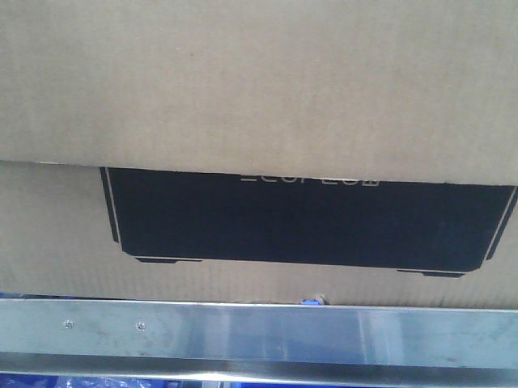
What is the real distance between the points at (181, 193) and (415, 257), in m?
0.162
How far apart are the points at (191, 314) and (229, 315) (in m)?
0.029
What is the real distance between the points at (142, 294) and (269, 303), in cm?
9.4
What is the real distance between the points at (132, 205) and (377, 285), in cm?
17.7
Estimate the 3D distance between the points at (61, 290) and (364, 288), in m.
0.222
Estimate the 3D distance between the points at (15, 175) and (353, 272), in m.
0.227
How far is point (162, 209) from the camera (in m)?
0.255
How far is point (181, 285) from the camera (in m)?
0.289
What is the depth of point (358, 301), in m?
0.292
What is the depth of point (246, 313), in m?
0.298
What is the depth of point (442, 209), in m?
0.250
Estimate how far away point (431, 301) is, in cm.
29.0
